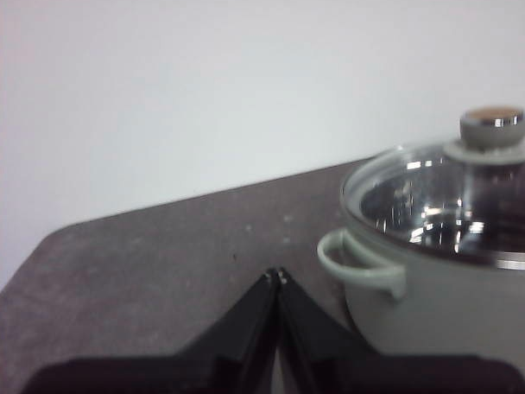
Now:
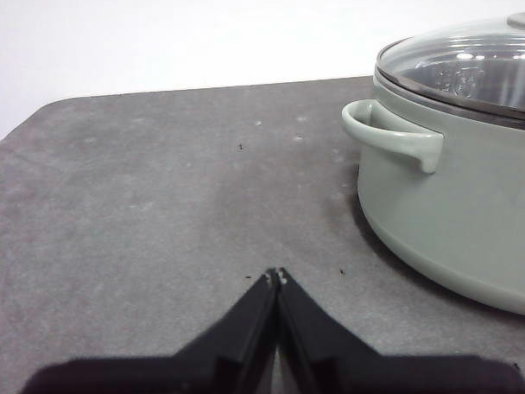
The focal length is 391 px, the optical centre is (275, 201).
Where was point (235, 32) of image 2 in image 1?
[217, 144]
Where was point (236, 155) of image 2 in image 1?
[231, 268]
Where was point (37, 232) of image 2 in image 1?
hidden
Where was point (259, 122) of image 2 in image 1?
[249, 227]
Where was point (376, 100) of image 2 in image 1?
[346, 229]
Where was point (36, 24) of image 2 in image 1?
[35, 164]
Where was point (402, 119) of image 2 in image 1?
[369, 253]
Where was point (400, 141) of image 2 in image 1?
[369, 277]
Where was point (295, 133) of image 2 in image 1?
[284, 235]
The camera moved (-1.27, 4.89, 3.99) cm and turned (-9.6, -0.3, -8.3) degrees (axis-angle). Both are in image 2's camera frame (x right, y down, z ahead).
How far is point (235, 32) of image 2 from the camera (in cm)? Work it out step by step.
Match in image 1: (217, 144)
Lens distortion: small
Without the rotation = (217, 144) rotated by (9.6, 0.3, 8.3) degrees = (231, 67)
Shift in y = 67 − 32 = 35 px
Pixels from centre = 67 − 201 = -134 px
Depth = (focal length × move down − pixels from centre × move ahead) ÷ shift = (391 × 4.89 − (-134) × 3.99) ÷ 35 = (1911.99 − (-534.66)) ÷ 35 = 2446.65 ÷ 35 = 69.9 cm
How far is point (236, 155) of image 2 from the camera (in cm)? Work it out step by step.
Match in image 1: (231, 268)
Lens distortion: small
Without the rotation = (231, 268) rotated by (9.6, 0.3, 8.3) degrees = (229, 195)
Shift in y = 195 − 155 = 40 px
Pixels from centre = 195 − 201 = -6 px
Depth = (focal length × move down − pixels from centre × move ahead) ÷ shift = (391 × 4.89 − (-6) × 3.99) ÷ 40 = (1911.99 − (-23.94)) ÷ 40 = 1935.93 ÷ 40 = 48.4 cm
